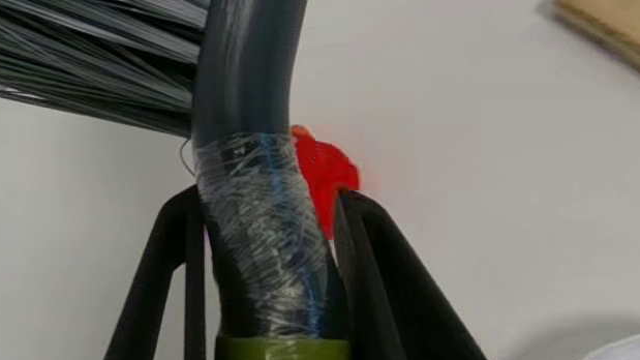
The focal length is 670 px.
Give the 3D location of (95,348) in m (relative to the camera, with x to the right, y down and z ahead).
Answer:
(-0.124, 0.093, 0.350)

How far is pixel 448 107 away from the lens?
32.6 cm

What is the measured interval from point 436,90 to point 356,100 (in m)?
0.039

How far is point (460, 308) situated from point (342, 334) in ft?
0.702

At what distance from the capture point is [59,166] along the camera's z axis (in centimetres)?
39.6

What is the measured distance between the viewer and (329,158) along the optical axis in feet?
0.996

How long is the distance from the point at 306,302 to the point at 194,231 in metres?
0.023

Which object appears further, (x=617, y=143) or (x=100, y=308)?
(x=100, y=308)

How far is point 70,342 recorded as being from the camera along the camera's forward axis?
356 mm

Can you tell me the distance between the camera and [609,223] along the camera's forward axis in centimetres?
28.8

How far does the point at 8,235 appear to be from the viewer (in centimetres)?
39.4

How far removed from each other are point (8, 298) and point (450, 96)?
27.6 centimetres

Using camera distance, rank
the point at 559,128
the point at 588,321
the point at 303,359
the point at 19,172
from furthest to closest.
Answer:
the point at 19,172 → the point at 559,128 → the point at 588,321 → the point at 303,359

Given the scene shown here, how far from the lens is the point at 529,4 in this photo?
1.076ft

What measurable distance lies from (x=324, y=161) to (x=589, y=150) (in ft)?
0.364

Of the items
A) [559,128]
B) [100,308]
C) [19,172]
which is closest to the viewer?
[559,128]

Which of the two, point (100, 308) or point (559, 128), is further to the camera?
point (100, 308)

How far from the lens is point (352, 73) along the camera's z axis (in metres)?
0.348

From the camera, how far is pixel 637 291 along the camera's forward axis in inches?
10.93

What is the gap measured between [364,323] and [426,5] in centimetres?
27.8

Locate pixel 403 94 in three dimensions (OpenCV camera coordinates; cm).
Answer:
(3.9, -4.0, 33.5)

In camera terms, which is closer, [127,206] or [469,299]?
[469,299]

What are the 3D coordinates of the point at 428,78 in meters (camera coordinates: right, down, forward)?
(0.050, -0.048, 0.334)
